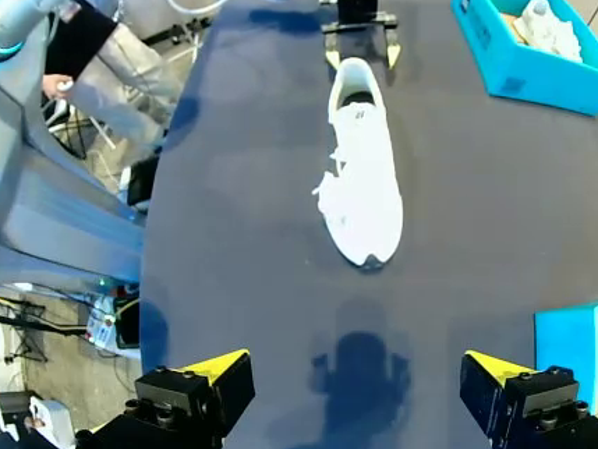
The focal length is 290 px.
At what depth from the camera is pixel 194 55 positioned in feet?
6.011

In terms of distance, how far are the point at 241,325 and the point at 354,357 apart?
16.8 centimetres

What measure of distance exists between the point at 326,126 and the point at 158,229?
1.129ft

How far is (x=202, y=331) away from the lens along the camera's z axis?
1.366ft

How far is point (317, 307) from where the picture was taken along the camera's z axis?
1.282 ft

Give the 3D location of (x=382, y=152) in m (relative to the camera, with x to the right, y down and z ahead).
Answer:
(0.102, -0.092, 0.350)

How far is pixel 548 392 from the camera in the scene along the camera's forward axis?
0.047 metres

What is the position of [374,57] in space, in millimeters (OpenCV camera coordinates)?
(134, -340, 511)

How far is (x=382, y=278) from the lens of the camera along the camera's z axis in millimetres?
383

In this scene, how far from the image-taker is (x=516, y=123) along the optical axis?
0.409 meters

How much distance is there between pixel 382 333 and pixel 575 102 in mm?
608

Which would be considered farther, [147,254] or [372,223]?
[147,254]

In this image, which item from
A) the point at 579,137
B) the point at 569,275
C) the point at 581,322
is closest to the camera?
the point at 581,322

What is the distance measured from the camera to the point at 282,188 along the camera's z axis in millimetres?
456

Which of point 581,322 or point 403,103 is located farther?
point 403,103

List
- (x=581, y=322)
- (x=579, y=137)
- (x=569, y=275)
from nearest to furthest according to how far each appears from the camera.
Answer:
1. (x=581, y=322)
2. (x=569, y=275)
3. (x=579, y=137)

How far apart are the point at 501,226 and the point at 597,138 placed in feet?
1.237

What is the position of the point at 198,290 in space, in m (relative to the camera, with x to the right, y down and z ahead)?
(-0.161, 0.099, 0.436)

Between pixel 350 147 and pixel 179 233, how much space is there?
314 millimetres

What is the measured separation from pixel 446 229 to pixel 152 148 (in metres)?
1.730

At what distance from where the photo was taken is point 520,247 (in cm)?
34.8

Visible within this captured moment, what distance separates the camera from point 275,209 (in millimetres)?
448

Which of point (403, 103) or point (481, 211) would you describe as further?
point (403, 103)
